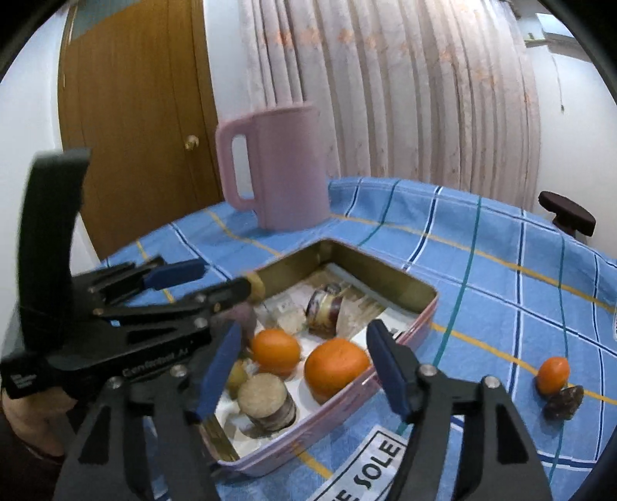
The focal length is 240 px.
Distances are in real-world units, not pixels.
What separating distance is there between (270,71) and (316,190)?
72.9 centimetres

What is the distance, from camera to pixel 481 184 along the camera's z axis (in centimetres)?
121.7

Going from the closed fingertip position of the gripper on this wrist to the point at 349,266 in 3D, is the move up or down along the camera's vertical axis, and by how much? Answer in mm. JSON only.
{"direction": "up", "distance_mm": 34}

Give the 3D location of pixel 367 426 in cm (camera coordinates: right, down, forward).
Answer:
(4.6, 11.1, 12.9)

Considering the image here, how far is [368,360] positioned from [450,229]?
26.8cm

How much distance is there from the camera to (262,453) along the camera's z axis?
9.2cm

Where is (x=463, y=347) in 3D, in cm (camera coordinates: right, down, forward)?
(14.4, 7.4, 16.4)

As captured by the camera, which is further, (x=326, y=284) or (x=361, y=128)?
(x=361, y=128)

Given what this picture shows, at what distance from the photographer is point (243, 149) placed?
3.156 ft

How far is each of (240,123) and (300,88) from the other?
2.299ft

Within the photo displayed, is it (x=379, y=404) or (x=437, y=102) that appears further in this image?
(x=437, y=102)

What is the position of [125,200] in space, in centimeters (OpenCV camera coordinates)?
(-76.5, -27.7, 78.9)

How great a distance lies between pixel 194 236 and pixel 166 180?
0.69 m

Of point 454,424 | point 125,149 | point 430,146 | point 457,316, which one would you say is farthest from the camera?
point 430,146

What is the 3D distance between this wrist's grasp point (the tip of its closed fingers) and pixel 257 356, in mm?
59

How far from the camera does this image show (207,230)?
1.380 ft

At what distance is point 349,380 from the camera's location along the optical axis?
0.13 meters

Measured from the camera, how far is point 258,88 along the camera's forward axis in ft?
2.38

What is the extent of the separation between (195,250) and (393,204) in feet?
1.15

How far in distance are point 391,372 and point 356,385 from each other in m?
0.05

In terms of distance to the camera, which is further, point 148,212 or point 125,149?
point 148,212

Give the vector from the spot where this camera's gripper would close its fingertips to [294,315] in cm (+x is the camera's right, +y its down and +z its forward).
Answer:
(-0.7, 1.5, 10.4)

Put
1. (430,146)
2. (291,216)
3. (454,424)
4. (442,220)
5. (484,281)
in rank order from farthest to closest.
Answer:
(430,146)
(291,216)
(442,220)
(484,281)
(454,424)

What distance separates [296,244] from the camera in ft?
1.18

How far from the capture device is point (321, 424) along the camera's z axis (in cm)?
11.3

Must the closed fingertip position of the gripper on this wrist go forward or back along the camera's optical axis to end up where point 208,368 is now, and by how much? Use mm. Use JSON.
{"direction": "back", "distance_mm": 54}

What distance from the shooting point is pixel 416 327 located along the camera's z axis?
14.9 centimetres
